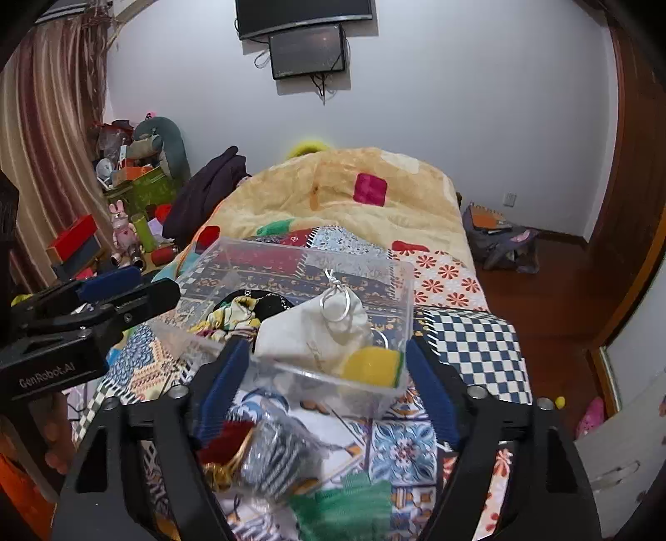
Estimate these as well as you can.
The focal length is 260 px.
Q1. Please tell me the depth of the white drawstring pouch as seen from the camera. Answer in millimeters. Tell me briefly.
A1. Close to 202mm.

Q2. Please tell me the depth of the orange quilt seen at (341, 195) as seen from the camera. Answer in millimeters. Tell me briefly.
A2. Close to 652mm.

Q3. Please tell me the depth of the floral cloth as seen from the camera. Answer in millimeters. Tell me briefly.
A3. Close to 249mm.

Q4. Please tell me the depth of the yellow-green sponge as seen from the camera. Answer in millimeters. Tell me briefly.
A4. Close to 178mm.

Q5. Would the yellow-green sponge make it through a 49mm-wide passage?
A5. Yes.

